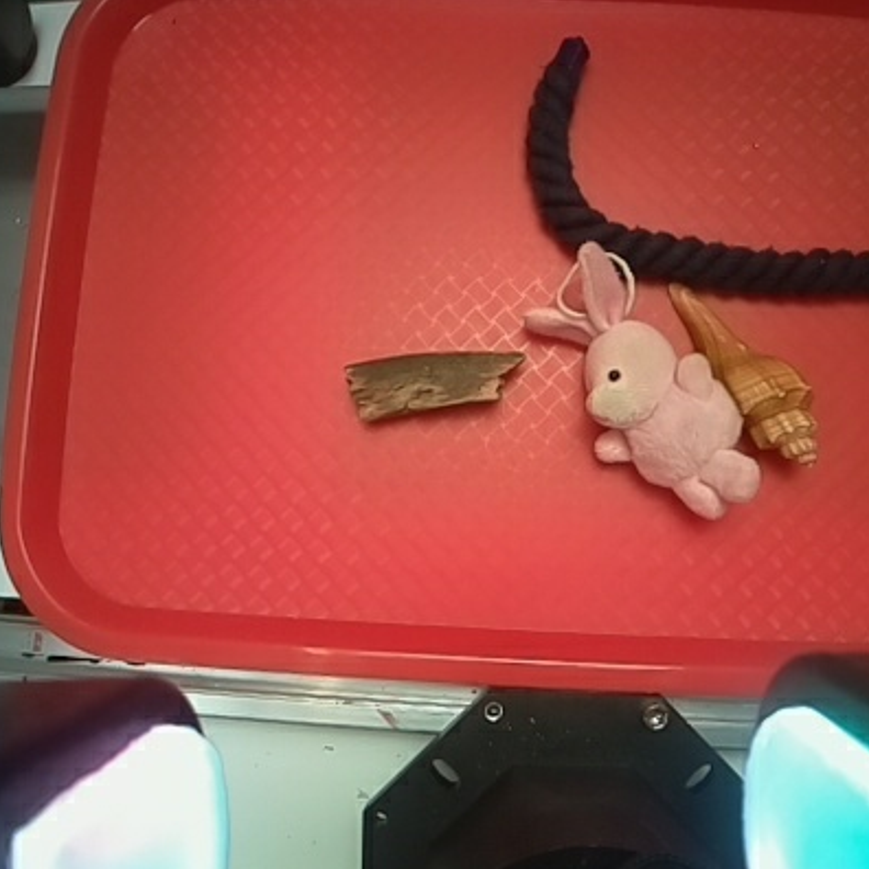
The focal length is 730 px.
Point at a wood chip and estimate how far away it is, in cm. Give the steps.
Position in the image: (435, 387)
Endpoints: (350, 395), (519, 367)
Apparent size = √((519 − 350)² + (395 − 367)²) = 171 px
True size ≈ 6.5 cm
Depth = focal length × true size ÷ apparent size = 730 × 6.5 ÷ 171 = 27.7 cm
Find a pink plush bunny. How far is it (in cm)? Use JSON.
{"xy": [661, 402], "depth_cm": 25.5}
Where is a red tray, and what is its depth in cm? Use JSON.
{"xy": [233, 189], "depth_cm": 30.1}
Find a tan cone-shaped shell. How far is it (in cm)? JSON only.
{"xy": [749, 382], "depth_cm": 26.1}
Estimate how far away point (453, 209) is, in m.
0.296
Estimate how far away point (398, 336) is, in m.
0.292
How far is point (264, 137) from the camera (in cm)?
30.2
